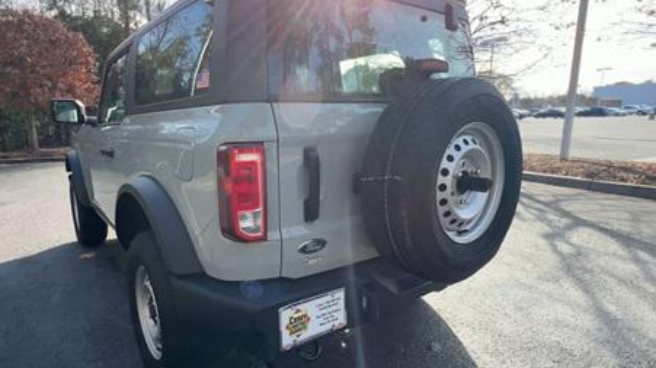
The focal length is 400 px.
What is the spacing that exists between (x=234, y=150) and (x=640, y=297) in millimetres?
3438

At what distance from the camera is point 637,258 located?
13.8 feet

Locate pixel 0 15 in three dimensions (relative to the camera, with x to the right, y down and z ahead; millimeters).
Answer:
(-11799, -6096, 13369)

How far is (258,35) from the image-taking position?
66.9 inches

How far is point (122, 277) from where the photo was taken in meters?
3.63

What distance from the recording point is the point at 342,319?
1.84 metres

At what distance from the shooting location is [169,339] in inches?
73.3

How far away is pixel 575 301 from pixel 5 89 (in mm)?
16932

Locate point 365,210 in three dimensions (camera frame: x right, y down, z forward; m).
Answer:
(0.17, 0.12, 1.89)

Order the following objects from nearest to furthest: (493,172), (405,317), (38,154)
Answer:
(493,172), (405,317), (38,154)

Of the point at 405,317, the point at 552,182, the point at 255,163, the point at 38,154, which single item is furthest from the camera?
the point at 38,154

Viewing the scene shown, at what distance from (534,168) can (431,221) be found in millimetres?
8698

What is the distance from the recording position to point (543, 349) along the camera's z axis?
8.76 ft

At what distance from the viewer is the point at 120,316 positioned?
9.59ft

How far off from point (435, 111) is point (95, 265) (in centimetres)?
373

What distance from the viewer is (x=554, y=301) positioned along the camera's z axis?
3.32 metres

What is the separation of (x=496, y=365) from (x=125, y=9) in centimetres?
2246

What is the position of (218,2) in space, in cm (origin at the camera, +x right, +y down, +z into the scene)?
(-49, -81, 177)

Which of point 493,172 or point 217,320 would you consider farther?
point 493,172

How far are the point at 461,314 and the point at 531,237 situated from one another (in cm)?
229

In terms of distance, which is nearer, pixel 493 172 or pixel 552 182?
pixel 493 172

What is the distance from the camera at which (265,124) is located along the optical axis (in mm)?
1621

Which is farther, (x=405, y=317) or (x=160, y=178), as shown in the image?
(x=405, y=317)
